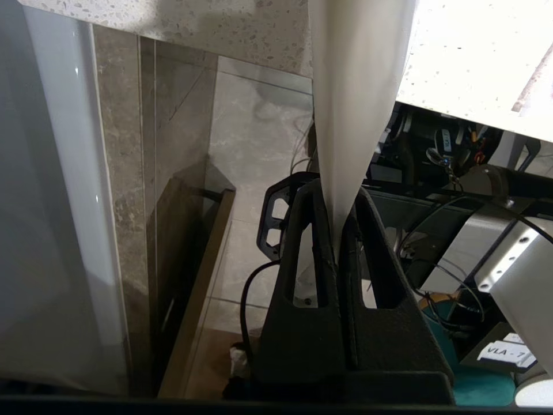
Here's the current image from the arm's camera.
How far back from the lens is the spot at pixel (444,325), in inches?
22.2 inches

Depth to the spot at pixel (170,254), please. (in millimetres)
1019 millimetres

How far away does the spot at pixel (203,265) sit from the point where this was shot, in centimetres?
111.8 centimetres

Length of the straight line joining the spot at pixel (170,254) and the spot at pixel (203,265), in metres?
0.128 metres

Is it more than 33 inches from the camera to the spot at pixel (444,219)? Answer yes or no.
no

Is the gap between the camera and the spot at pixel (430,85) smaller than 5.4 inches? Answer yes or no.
no

